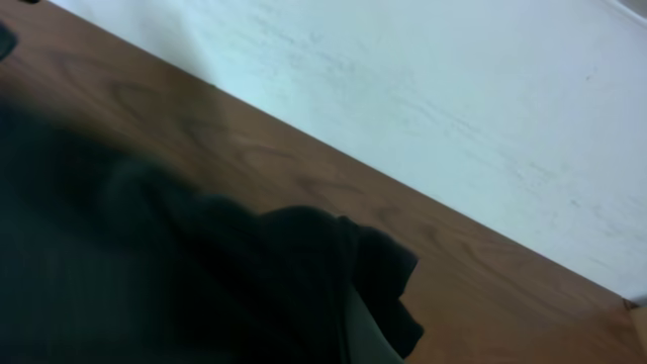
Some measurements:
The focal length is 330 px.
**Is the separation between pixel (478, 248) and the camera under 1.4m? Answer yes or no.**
yes

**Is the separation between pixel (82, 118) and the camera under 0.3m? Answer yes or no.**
no

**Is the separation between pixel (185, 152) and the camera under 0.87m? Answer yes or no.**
yes

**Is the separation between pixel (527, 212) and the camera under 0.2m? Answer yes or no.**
no

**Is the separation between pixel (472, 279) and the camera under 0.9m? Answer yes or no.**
yes

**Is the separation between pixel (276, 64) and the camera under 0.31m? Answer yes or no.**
no

